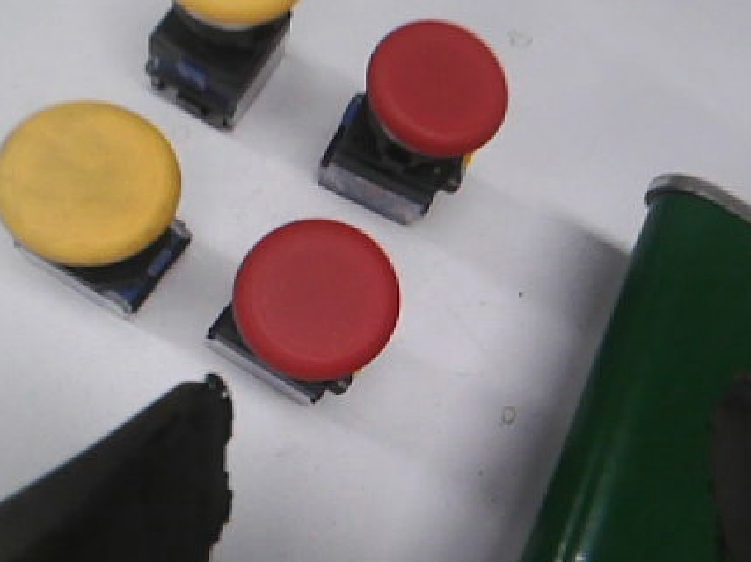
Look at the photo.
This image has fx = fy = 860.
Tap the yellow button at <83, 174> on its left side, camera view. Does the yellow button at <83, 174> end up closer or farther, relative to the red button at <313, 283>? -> Closer
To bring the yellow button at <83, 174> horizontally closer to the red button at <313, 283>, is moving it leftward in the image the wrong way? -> Yes
